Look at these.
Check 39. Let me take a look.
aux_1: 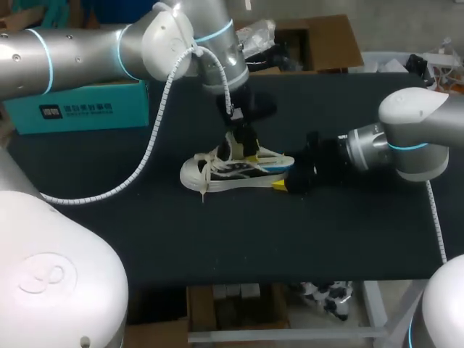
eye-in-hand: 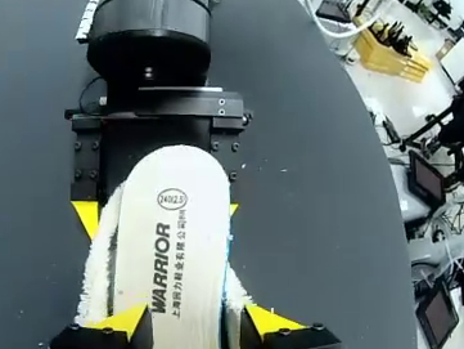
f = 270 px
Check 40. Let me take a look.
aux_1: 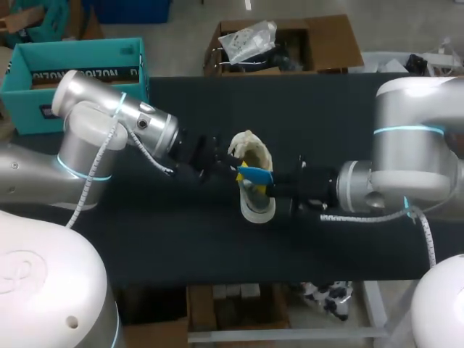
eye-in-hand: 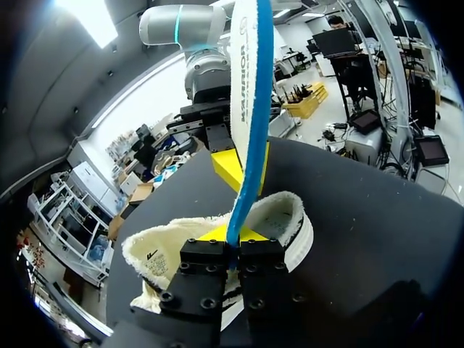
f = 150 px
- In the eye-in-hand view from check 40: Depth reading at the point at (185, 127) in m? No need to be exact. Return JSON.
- {"answer_m": 0.16}
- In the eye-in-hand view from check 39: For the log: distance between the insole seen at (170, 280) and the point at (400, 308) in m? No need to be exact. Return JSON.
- {"answer_m": 0.25}
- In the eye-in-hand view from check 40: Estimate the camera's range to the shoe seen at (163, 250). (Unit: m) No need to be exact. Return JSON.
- {"answer_m": 0.10}
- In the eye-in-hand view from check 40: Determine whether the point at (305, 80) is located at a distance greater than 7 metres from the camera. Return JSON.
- {"answer": false}
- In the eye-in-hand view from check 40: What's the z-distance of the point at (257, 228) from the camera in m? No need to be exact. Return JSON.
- {"answer_m": 0.19}
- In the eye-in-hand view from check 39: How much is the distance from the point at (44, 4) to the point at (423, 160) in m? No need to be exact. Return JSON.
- {"answer_m": 1.34}
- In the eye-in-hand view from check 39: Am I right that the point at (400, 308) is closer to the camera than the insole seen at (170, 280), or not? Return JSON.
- {"answer": false}
